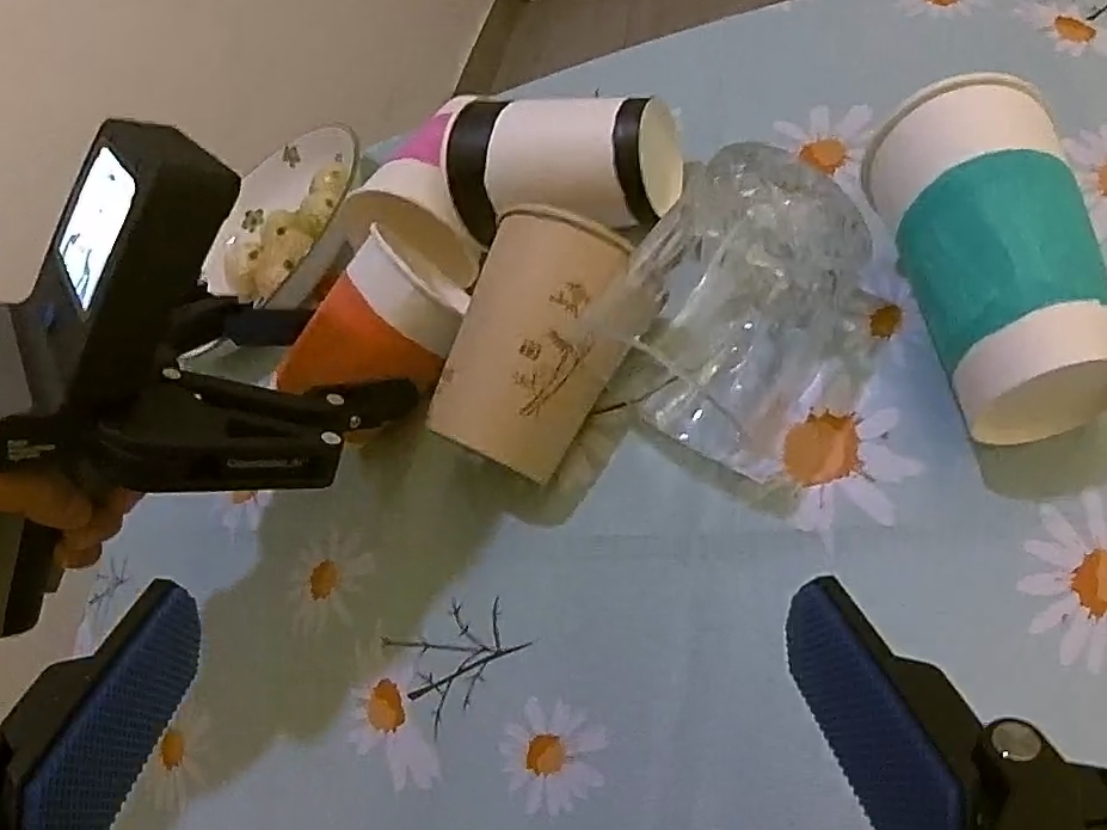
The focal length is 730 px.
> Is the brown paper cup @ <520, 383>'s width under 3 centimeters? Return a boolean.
false
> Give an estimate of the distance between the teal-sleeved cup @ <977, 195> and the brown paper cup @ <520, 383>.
The real-world distance between the teal-sleeved cup @ <977, 195> and the brown paper cup @ <520, 383> is approximately 15.9 centimeters.
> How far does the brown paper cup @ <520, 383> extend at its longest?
The physical length of the brown paper cup @ <520, 383> comes to roughly 9.0 centimeters.
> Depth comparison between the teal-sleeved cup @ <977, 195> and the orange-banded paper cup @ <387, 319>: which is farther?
Measured from the camera, the farther of the teal-sleeved cup @ <977, 195> and the orange-banded paper cup @ <387, 319> is the orange-banded paper cup.
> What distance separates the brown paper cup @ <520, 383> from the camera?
In camera coordinates, the brown paper cup @ <520, 383> has a depth of 25.0 centimeters.
